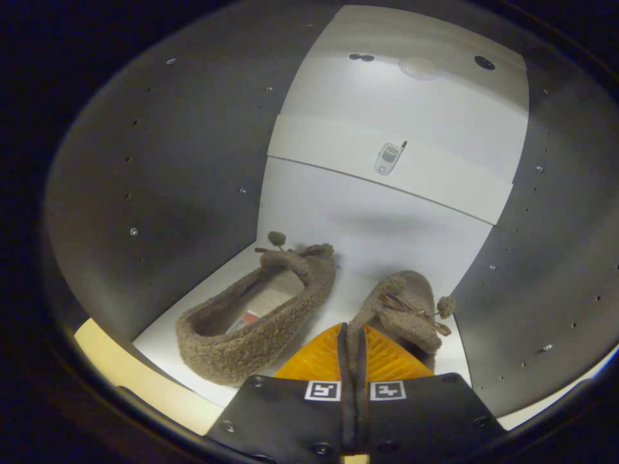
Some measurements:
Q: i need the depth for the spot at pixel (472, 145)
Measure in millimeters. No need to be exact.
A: 187
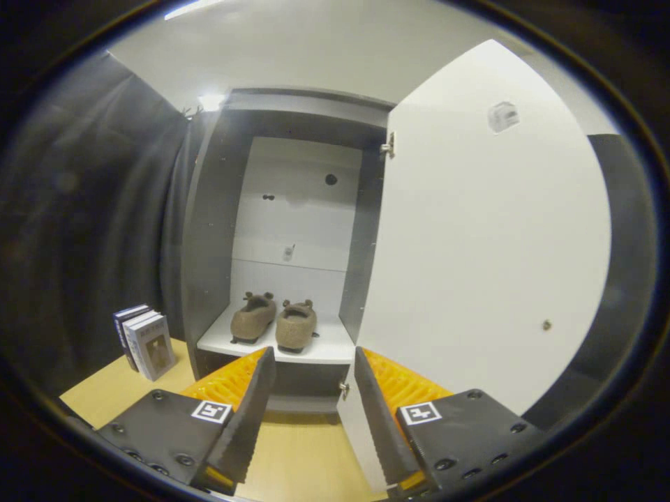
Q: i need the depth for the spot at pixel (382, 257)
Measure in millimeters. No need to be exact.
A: 374
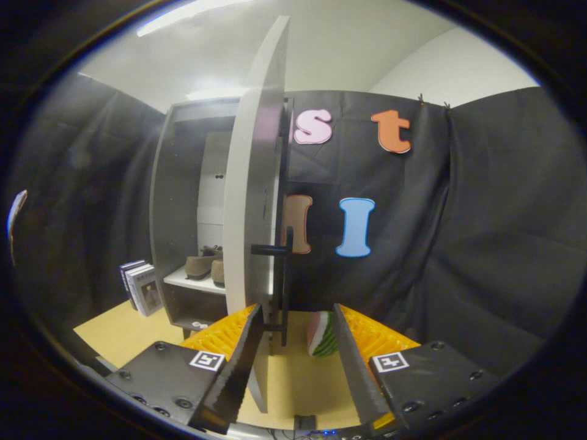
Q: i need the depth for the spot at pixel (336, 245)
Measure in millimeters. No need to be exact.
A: 844
